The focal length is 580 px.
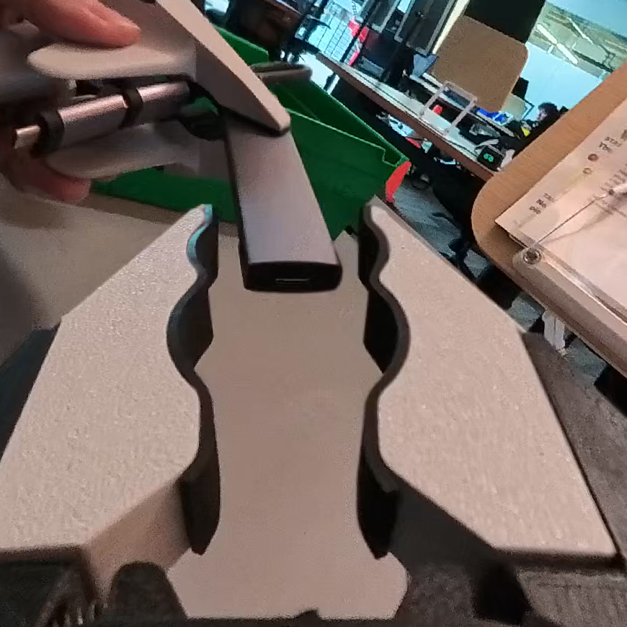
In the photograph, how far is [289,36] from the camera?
3727mm

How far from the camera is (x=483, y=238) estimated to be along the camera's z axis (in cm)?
44.0

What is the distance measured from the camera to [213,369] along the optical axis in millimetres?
297

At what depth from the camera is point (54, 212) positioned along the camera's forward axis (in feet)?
1.08

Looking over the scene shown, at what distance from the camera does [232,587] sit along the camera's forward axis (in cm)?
20.9

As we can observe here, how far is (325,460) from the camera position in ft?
0.95

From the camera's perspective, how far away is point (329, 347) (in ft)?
1.25

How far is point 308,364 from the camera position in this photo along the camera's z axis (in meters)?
0.35

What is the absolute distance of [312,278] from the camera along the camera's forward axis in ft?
0.42
